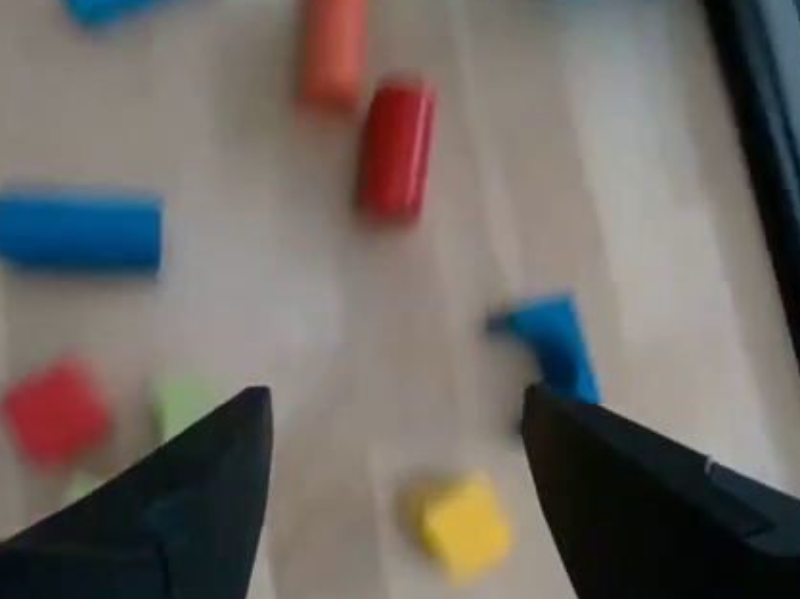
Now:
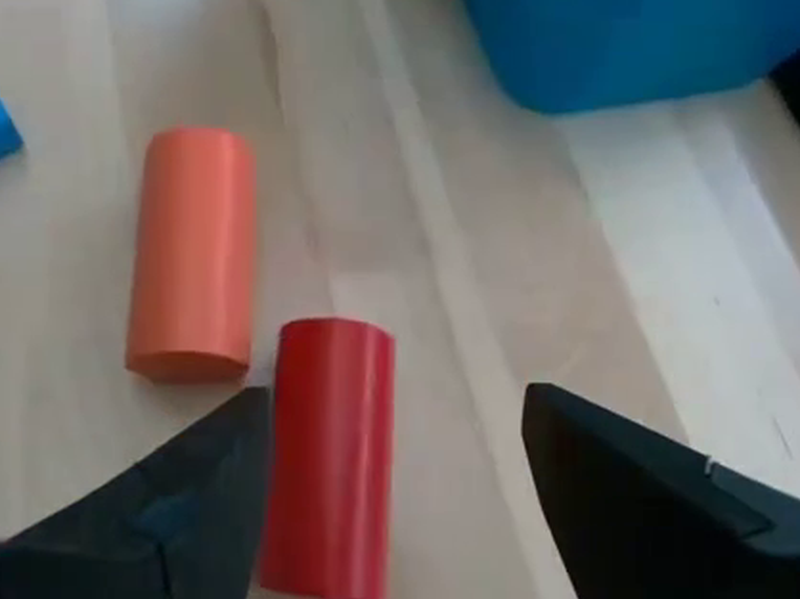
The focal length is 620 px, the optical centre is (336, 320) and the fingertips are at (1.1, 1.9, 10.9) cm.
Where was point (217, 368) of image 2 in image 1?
[341, 99]
